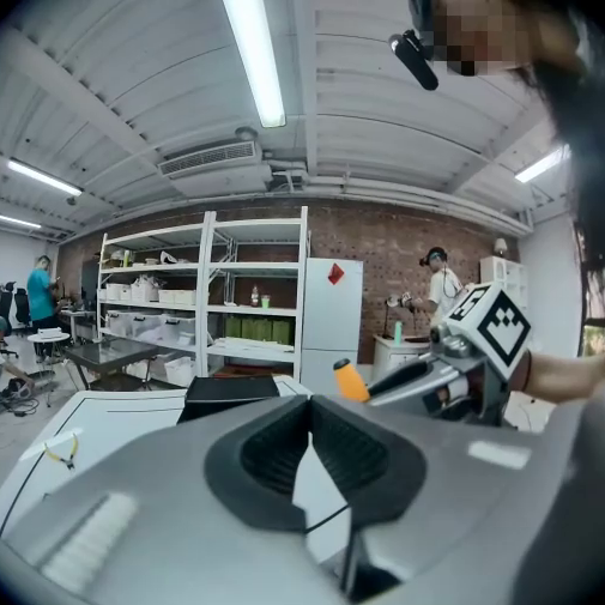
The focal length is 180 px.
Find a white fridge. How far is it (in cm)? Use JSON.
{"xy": [331, 306], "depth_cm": 165.3}
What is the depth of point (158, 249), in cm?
239.8
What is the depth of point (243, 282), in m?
2.273
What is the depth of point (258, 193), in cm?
213.1
